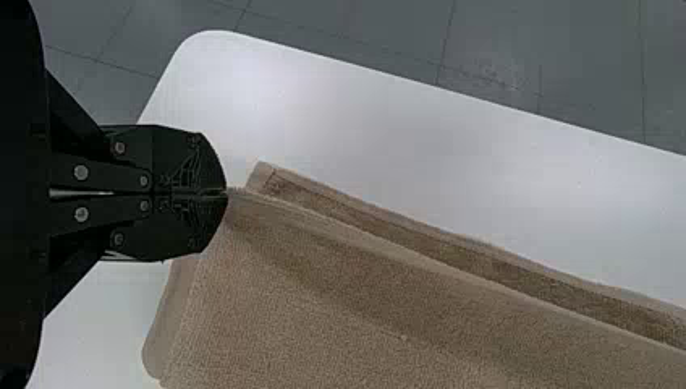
What is the distance between the towel near (364, 300) and the spot at pixel (392, 39), measured point to point? 1357 mm
The spot at pixel (667, 111) further away than the towel near (364, 300)? Reply YES or NO. YES
Which is closer to the camera if you compare the spot at pixel (421, 243) and the spot at pixel (392, 39)? the spot at pixel (421, 243)
Let me check the distance from the spot at pixel (580, 206) to the spot at pixel (667, 111). 1611 mm
